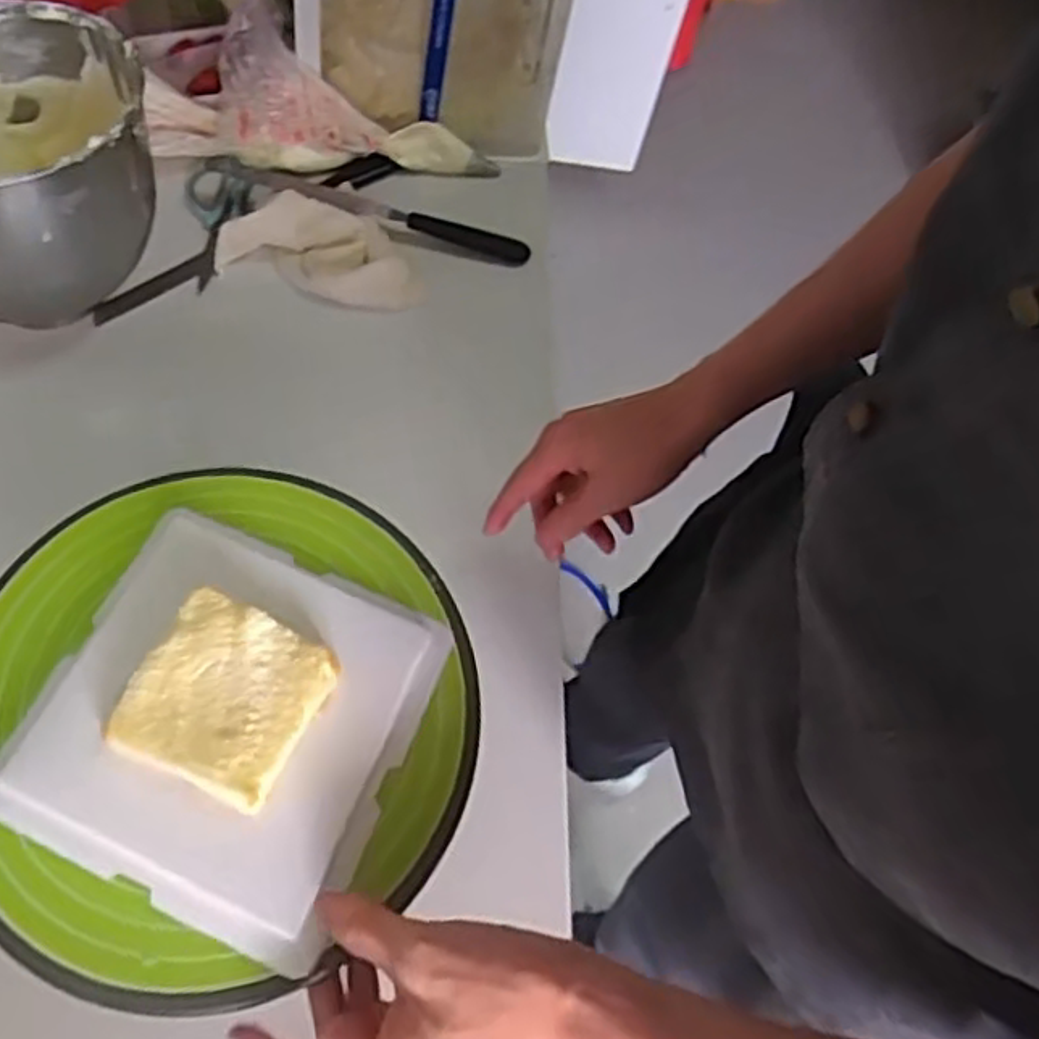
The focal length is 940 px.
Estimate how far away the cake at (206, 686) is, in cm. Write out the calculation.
Edge pixels: (269, 614), (175, 777)
Actual size ≈ 9.9 cm
Size in pixels = sqrt((269 - 175)^2 + (777 - 614)^2) = 188 px
Distance from the camera = focal length * actual size / size in pixels = 940 * 9.9 / 188 = 49.5 cm
